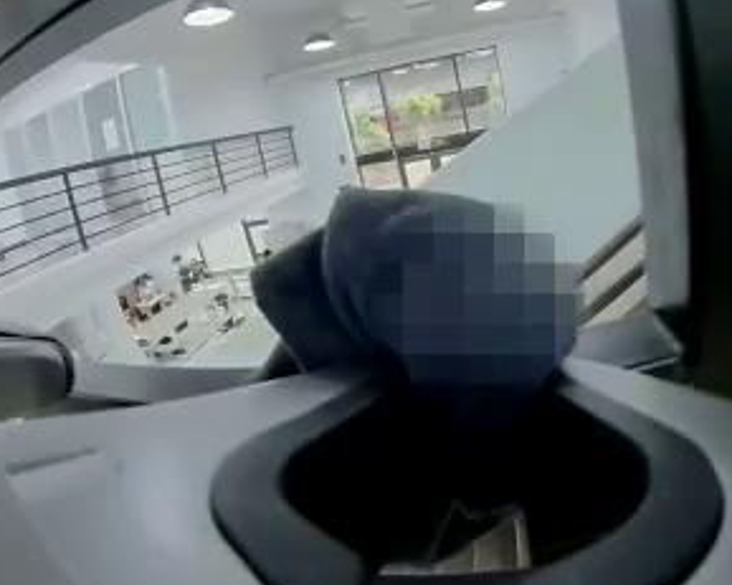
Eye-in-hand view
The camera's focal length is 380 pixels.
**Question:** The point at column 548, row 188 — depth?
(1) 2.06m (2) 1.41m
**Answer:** 2

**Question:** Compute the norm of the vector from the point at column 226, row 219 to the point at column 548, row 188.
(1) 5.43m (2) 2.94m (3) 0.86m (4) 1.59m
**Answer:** 1

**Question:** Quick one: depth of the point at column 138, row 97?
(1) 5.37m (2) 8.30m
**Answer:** 1

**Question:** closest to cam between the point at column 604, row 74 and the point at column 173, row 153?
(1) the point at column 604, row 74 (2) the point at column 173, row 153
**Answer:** 1

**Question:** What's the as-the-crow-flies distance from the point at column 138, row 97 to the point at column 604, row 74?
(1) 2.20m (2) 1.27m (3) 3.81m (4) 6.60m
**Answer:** 4

